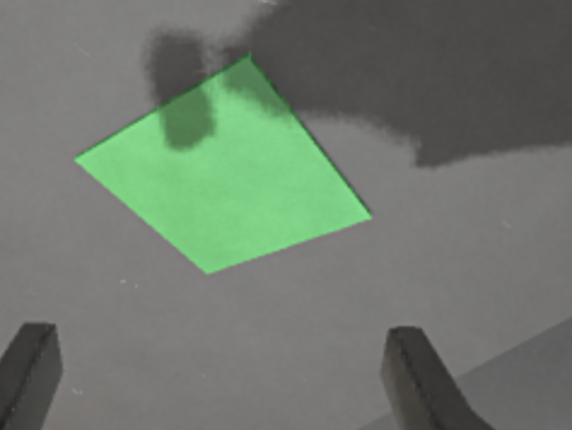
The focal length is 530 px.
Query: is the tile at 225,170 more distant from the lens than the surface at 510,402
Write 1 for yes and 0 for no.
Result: 0
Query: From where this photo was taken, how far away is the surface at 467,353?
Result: I'd estimate 30.1 centimeters.
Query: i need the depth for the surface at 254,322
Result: About 29.4 centimeters from the camera.
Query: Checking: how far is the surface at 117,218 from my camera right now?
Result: Around 23.5 centimeters.
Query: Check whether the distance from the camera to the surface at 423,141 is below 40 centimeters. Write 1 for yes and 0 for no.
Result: 1
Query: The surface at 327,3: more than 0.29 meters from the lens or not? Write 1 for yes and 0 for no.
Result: 0
